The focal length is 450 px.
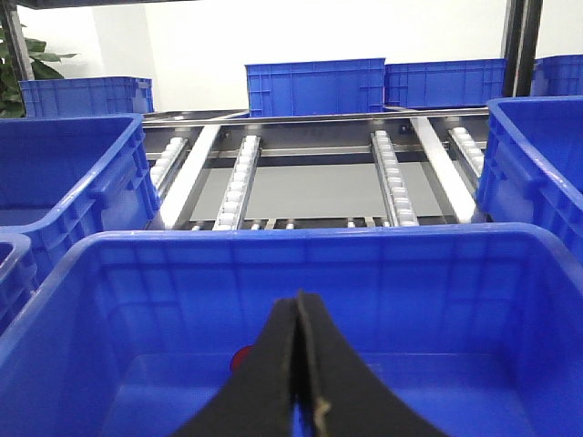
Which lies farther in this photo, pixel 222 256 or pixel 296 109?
pixel 296 109

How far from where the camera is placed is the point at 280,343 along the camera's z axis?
8.8cm

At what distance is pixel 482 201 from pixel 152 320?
1.699 ft

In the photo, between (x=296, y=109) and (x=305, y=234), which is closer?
(x=305, y=234)

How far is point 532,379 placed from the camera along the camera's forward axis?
0.41 metres

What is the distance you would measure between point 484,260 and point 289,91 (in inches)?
42.96

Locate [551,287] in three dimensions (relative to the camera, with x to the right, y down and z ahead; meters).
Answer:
(0.216, 0.065, 0.372)

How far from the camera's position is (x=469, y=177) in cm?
88.0

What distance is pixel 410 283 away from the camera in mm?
432

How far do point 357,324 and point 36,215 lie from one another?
0.60 m

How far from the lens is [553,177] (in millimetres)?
479

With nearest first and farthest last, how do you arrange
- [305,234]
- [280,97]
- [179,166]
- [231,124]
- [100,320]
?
[305,234] → [100,320] → [179,166] → [231,124] → [280,97]

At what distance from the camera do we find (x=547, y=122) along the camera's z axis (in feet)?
2.25

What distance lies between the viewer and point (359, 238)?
406mm

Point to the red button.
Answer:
(240, 360)

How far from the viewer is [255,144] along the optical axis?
3.386 feet

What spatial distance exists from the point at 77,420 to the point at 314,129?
0.81m

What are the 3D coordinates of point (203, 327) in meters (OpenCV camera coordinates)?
(-0.090, 0.126, 0.477)
